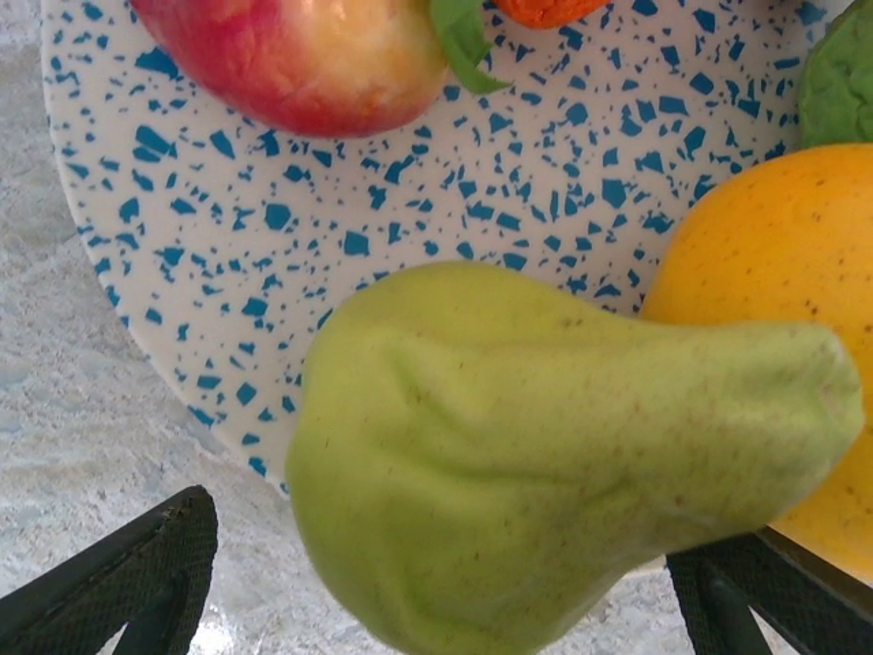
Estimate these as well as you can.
between the speckled plate at column 479, row 190 and the yellow-green pear, the one farther from the fingertips is the speckled plate.
If the robot picked up the yellow-green pear, it would carry it to the red apple by moving it to the left in the frame.
In the frame, the red apple relative to the yellow-orange fruit at column 778, row 273 is on the left.
the red apple is the destination; in depth from the camera, the speckled plate at column 479, row 190 goes closer
For the yellow-green pear versus the yellow-orange fruit at column 778, row 273 in the camera frame, the vertical direction is down.
Judged by distance to the camera, the yellow-orange fruit at column 778, row 273 versus the speckled plate at column 479, row 190 is closer.
